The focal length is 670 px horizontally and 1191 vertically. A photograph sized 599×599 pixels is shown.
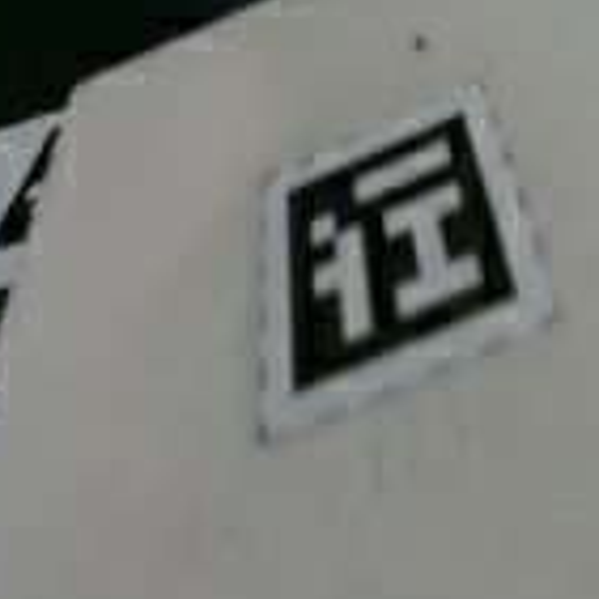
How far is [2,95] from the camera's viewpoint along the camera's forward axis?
12.72 inches

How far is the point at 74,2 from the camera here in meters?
0.362

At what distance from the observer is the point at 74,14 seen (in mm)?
352

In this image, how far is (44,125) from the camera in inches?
11.44

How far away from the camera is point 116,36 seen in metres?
0.318

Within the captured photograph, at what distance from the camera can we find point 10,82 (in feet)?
1.084

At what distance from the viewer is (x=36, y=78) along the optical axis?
322mm

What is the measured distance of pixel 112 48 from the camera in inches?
12.30

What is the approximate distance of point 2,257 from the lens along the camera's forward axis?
24.4 centimetres
